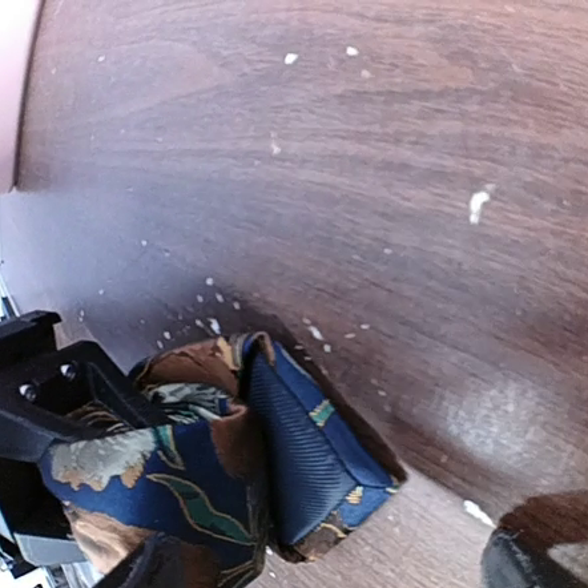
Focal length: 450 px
tcp to the patterned cloth seen at (253, 462) along the approach axis, how far
Answer in mm.
36
If the jaws kept going straight ahead, would they pass within 10 mm of the patterned cloth seen at (253, 462)? Write 1 for yes and 0 for no.
0
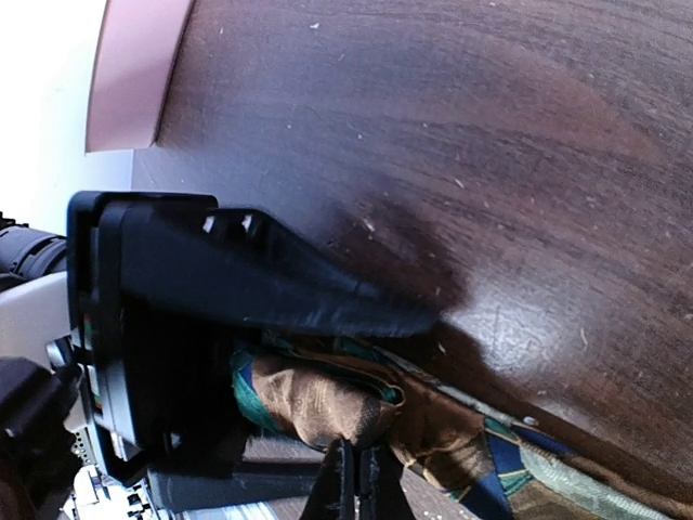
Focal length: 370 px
tcp to the patterned cloth seen at (318, 390) along the approach axis, how far
Answer in mm.
6
If the jaws kept going straight ahead, would they pass within 9.9 mm of the patterned cloth seen at (318, 390)? Write 1 for yes and 0 for no.
0
